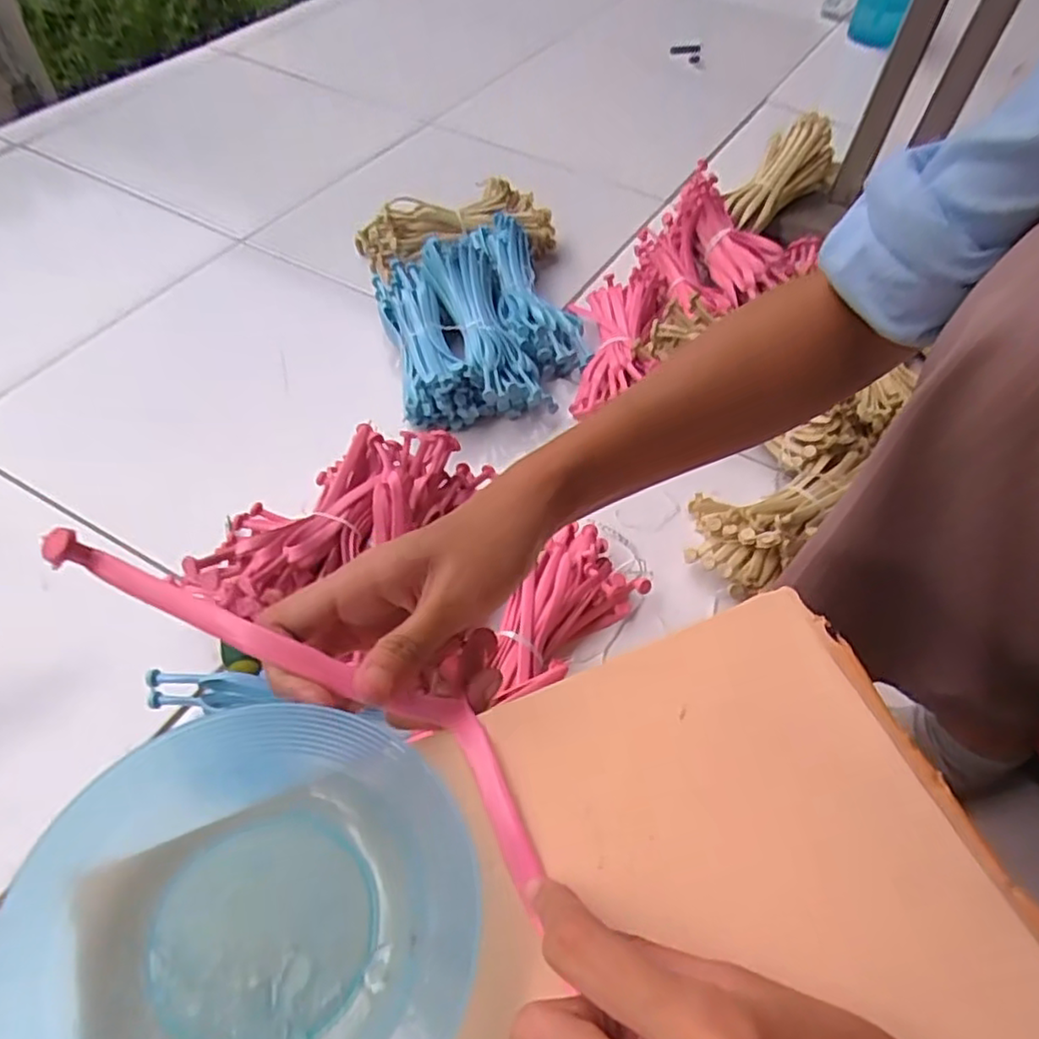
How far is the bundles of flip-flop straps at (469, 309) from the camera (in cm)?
71.3
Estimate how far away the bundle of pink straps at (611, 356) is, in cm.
70.6
